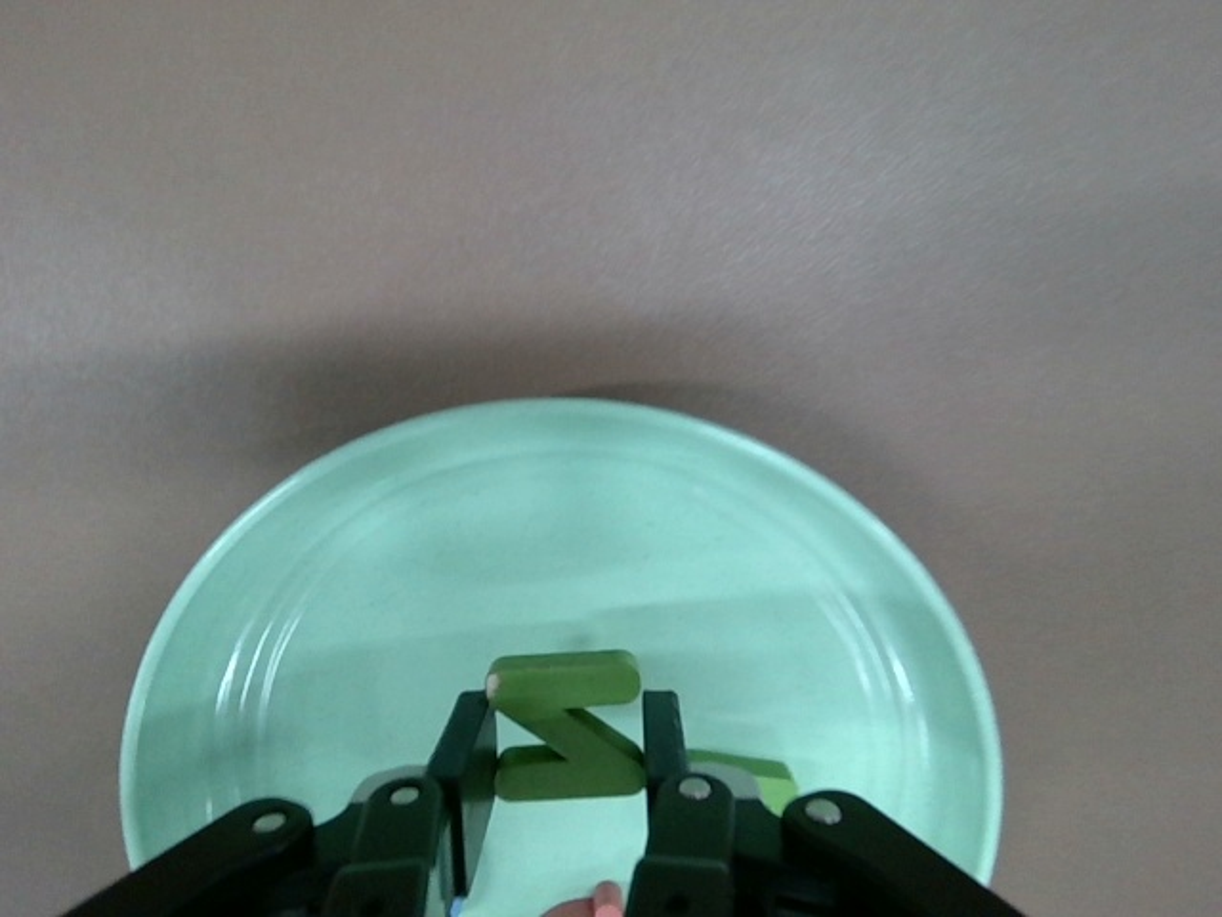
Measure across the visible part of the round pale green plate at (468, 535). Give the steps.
Physical size ≈ 17.2 cm
Opposite edges: (157, 629), (969, 641)
Apparent size = √((969 - 157)² + (641 - 629)²) = 812 px
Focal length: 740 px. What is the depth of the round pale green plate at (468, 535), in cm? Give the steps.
Depth = focal length × physical size / apparent size = 740 × 17.2 / 812 = 15.7 cm
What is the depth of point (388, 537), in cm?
17.3
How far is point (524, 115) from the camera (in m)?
0.159
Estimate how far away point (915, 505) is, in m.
0.176
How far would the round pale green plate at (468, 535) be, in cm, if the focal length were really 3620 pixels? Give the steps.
Depth = focal length × physical size / apparent size = 3620 × 17.2 / 812 = 76.7 cm
